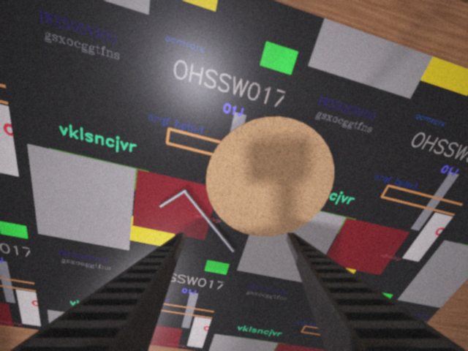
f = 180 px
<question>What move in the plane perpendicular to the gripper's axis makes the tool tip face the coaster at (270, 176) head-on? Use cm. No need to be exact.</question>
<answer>right by 3 / up by 3</answer>
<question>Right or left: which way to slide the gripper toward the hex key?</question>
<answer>left</answer>
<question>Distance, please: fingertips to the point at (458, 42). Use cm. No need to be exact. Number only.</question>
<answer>19</answer>
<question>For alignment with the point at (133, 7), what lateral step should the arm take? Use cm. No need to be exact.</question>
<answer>left by 6</answer>
